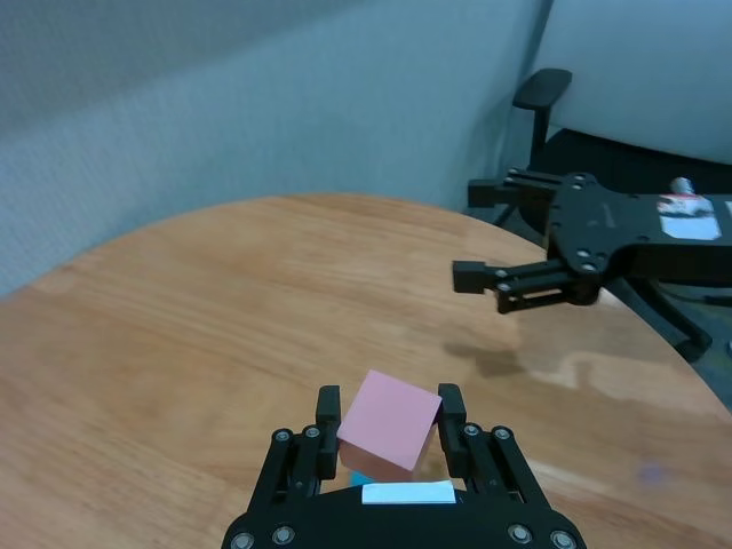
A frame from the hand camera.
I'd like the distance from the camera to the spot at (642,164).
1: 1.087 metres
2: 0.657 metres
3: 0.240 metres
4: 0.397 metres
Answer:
1
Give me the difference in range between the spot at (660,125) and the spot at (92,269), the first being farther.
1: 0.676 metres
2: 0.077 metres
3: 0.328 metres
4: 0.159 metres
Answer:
1
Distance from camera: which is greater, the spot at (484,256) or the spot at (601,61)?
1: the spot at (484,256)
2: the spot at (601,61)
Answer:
2
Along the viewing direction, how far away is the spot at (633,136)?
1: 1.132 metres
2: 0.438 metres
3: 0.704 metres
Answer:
1
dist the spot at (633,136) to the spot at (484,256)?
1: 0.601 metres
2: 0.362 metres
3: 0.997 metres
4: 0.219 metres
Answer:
3
